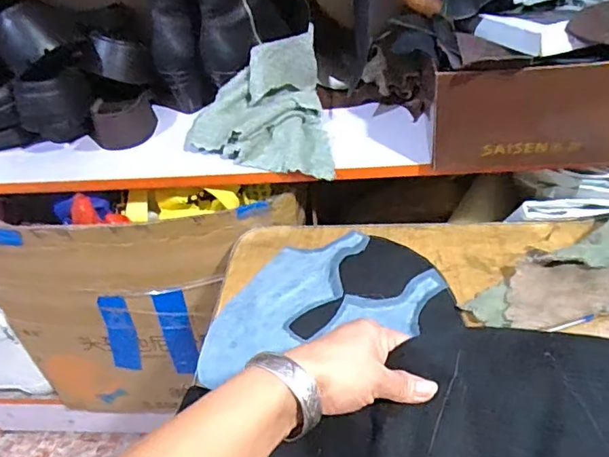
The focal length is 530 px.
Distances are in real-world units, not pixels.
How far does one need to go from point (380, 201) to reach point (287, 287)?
30.6 centimetres

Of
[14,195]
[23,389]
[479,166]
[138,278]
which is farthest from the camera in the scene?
[23,389]

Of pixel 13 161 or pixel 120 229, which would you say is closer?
pixel 120 229

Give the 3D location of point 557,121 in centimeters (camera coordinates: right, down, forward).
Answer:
(26.0, -11.0, 54.1)

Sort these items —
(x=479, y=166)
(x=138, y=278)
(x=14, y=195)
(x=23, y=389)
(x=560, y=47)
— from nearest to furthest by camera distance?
(x=560, y=47) < (x=479, y=166) < (x=138, y=278) < (x=14, y=195) < (x=23, y=389)

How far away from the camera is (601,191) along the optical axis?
0.641 m

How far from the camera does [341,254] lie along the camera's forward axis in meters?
0.622

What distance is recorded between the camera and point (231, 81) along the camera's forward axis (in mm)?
715

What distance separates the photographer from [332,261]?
2.024ft

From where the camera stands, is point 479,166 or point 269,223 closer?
point 479,166

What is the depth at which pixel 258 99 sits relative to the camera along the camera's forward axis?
2.286 feet

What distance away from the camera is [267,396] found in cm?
31.1

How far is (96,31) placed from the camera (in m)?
0.712

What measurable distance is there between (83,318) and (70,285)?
0.316 ft

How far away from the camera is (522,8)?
604mm

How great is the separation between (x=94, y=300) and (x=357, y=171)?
17.34 inches

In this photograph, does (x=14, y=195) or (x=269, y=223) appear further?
(x=14, y=195)

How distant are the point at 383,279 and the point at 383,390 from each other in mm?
241

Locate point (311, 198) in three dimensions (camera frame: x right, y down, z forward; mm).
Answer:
(11, -46, 823)

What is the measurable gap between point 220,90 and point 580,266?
0.495 metres

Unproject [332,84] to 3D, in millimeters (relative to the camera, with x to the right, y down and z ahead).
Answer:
(41, -212, 779)

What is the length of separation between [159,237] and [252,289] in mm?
169

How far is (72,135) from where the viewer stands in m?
0.751
